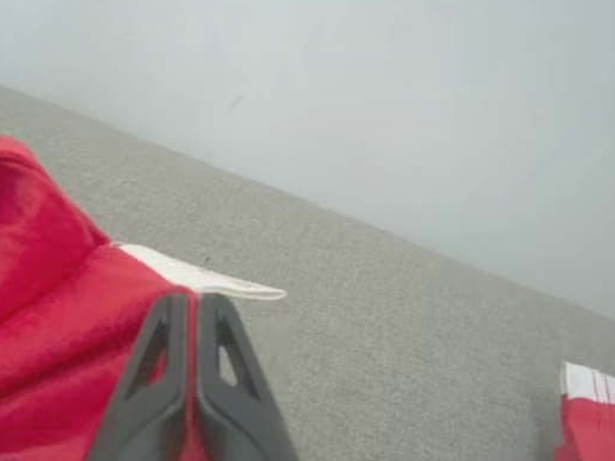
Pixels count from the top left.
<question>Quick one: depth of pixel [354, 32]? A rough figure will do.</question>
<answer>49 centimetres</answer>
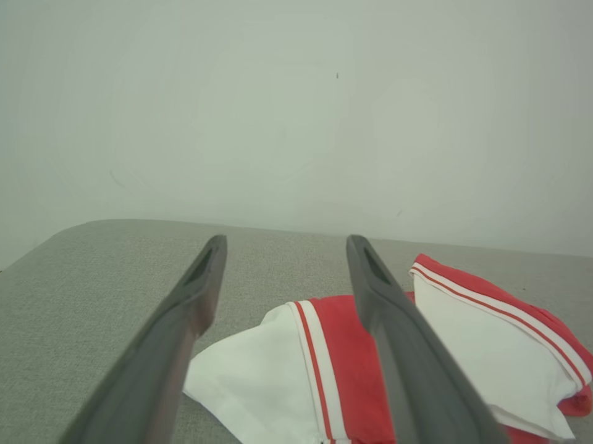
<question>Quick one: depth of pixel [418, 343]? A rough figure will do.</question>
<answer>7 centimetres</answer>
